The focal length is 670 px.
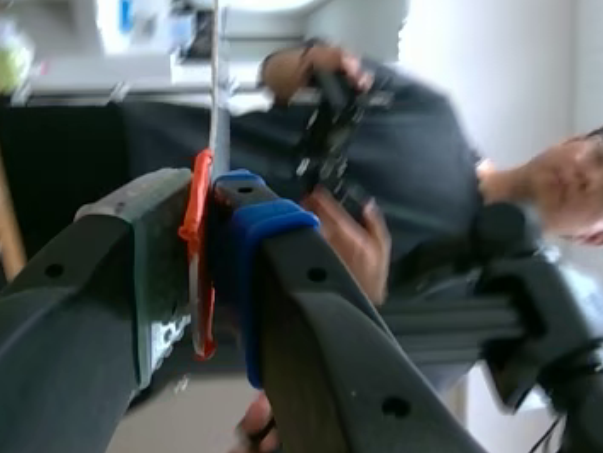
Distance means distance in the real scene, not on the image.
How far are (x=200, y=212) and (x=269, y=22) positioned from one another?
3029 mm

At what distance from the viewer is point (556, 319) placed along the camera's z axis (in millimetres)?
825

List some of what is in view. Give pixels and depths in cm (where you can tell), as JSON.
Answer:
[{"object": "thin strip", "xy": [218, 82]}, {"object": "person", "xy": [396, 167], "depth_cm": 107.5}]

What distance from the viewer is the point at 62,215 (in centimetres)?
95.9

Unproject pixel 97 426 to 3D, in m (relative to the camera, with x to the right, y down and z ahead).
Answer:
(-0.028, 0.027, 0.092)

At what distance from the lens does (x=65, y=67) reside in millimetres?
2343

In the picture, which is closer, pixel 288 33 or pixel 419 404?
pixel 419 404

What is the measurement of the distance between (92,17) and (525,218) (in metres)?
1.676

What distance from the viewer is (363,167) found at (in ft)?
3.499

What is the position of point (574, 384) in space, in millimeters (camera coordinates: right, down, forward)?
(318, 183, 805)

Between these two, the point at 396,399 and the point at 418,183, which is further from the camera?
the point at 418,183

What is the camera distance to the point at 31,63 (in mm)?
2213

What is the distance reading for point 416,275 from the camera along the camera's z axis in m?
1.061

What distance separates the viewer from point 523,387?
838mm

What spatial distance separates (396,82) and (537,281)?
427mm

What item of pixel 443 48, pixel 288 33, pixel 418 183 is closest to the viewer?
pixel 418 183

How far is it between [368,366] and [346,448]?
0.036ft

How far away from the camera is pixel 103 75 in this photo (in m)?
2.356
